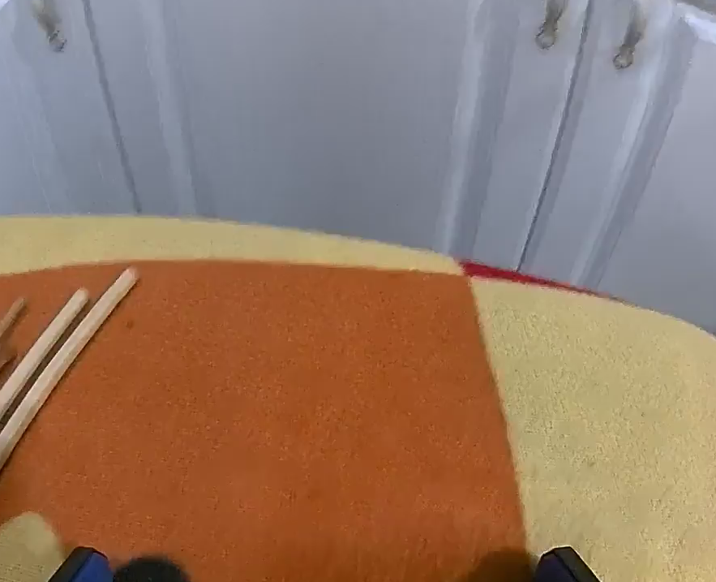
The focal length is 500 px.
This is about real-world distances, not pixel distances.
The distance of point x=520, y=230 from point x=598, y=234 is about 8.9 cm.
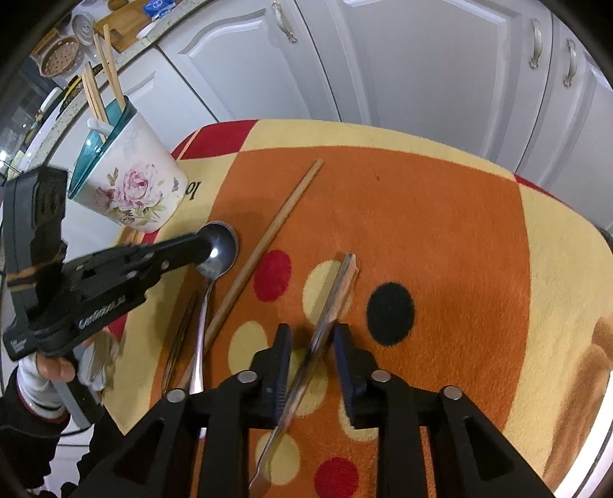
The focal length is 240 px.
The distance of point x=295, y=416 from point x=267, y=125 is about 27.8 cm.
